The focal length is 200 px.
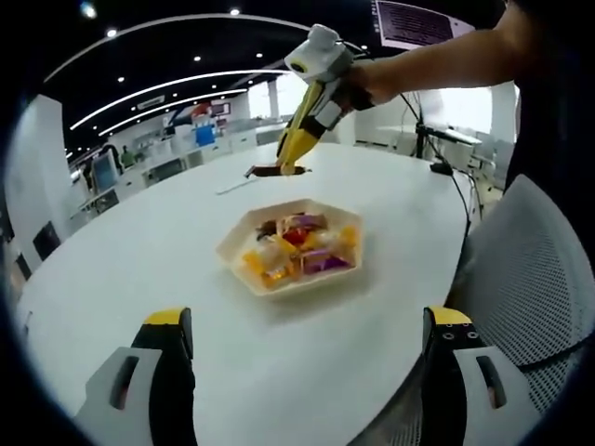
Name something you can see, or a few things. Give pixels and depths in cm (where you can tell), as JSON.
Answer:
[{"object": "dark red wrapped bar", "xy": [276, 171], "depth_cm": 24.9}, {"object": "thin white strip", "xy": [232, 187], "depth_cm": 56.2}, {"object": "white table", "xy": [139, 251], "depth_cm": 31.8}, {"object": "grey mesh chair", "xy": [530, 279]}]

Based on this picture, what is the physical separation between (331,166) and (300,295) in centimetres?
52.2

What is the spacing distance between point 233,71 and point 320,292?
19.883 ft

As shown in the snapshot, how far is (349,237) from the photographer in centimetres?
28.4

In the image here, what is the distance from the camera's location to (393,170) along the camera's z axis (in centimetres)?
58.5

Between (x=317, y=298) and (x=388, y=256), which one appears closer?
(x=317, y=298)

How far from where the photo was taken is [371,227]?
32.8 centimetres

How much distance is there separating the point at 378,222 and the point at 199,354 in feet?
1.11

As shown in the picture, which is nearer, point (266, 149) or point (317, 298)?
point (317, 298)

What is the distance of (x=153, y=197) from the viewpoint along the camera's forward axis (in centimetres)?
62.6

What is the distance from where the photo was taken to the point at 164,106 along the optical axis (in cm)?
430.6

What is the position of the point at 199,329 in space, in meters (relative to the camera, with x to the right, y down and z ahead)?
(-0.123, 0.120, 0.181)

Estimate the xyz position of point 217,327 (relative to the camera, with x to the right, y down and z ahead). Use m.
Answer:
(-0.100, 0.114, 0.185)

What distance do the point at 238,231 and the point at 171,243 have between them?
170mm

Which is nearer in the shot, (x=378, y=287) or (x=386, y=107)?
(x=378, y=287)

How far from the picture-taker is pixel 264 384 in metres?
0.13

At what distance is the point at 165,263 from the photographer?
28.4 cm

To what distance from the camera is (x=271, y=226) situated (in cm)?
33.2
